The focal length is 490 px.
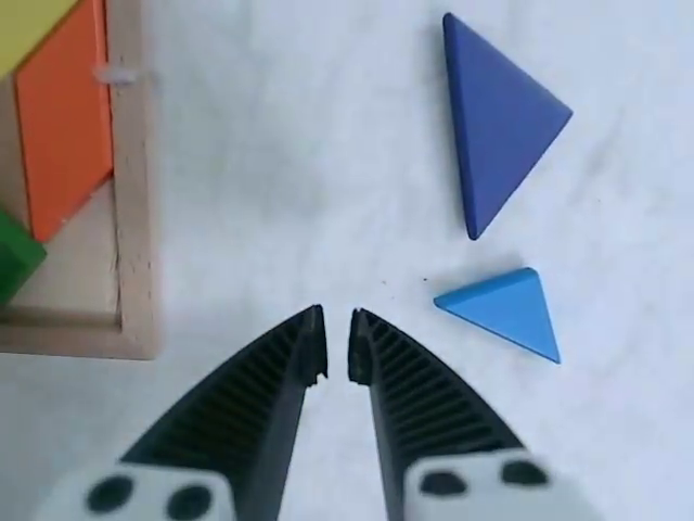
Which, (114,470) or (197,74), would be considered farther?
(197,74)

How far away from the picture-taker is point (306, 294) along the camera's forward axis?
0.166 meters

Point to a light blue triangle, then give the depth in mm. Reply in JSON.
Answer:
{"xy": [504, 309], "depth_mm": 160}

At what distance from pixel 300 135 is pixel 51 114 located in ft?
0.232

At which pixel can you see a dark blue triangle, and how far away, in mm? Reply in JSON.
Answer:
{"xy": [499, 121], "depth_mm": 147}

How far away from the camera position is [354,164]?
156mm

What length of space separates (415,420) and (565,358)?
0.331 ft

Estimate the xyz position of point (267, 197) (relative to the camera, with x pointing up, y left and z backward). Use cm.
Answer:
(2.1, 2.9, -15.8)

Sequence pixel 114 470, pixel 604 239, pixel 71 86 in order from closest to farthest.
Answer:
1. pixel 114 470
2. pixel 71 86
3. pixel 604 239

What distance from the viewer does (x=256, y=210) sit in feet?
0.521

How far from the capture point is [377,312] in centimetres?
16.8

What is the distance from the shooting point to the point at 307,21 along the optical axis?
146 millimetres

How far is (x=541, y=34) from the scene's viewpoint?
0.486 ft

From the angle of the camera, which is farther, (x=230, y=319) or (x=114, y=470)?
(x=230, y=319)

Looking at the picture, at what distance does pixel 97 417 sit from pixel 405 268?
121mm

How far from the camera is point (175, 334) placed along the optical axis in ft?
0.551

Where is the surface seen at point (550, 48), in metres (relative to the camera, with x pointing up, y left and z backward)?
(0.064, -0.058, -0.149)

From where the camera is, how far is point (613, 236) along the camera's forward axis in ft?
0.533

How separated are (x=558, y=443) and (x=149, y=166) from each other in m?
0.170
